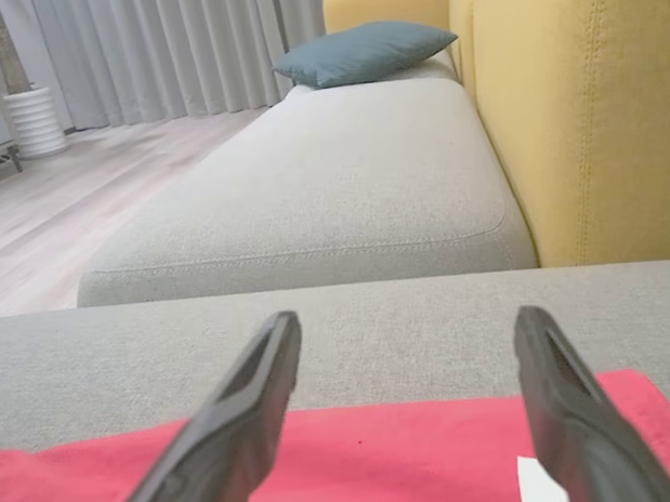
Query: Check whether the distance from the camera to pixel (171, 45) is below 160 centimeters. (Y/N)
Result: N
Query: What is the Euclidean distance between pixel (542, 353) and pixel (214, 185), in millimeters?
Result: 738 millimeters
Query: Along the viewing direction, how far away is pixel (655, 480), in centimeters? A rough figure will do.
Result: 6 centimeters
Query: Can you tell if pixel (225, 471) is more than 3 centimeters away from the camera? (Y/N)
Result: Y
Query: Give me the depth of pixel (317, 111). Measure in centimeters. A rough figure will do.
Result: 123 centimeters
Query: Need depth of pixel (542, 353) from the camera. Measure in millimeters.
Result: 90 millimeters
